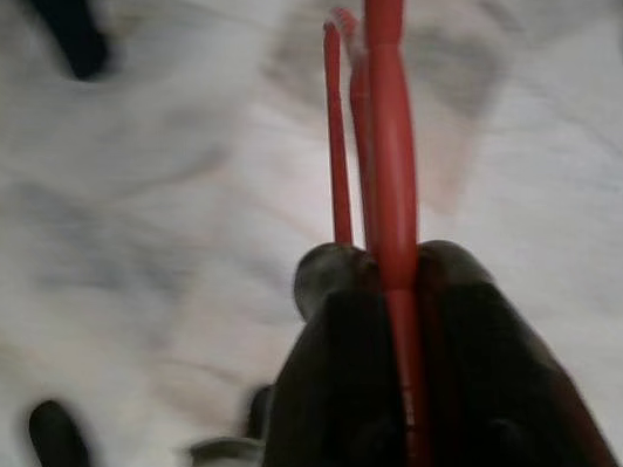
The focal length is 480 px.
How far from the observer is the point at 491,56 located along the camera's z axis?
24.65 inches

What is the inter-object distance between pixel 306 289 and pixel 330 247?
11 millimetres

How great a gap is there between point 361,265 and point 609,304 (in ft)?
2.10

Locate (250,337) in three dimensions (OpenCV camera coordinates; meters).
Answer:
(-0.077, 0.132, 0.599)

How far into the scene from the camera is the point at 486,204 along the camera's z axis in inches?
23.89

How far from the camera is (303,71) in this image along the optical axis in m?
0.63

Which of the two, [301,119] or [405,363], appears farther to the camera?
[301,119]

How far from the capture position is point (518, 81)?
0.62 m

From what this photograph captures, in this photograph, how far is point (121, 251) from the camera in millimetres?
621

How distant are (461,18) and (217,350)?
21.15 inches

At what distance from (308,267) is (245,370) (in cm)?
53.0

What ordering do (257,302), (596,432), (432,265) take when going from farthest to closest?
(257,302) → (432,265) → (596,432)

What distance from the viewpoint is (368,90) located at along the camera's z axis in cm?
8.8

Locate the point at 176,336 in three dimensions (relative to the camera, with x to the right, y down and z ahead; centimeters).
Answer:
(-17.0, 13.1, 60.2)

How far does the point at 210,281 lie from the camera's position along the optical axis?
60.6 centimetres

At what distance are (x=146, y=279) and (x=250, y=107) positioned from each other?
0.852 feet

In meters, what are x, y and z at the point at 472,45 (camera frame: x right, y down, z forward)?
(0.212, -0.247, 0.627)

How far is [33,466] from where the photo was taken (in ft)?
1.91

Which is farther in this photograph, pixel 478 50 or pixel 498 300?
pixel 478 50

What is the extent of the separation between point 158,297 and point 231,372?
0.434 ft

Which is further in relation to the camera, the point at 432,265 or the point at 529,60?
the point at 529,60

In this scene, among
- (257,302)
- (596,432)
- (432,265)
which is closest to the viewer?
(596,432)

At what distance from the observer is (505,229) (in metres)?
0.60
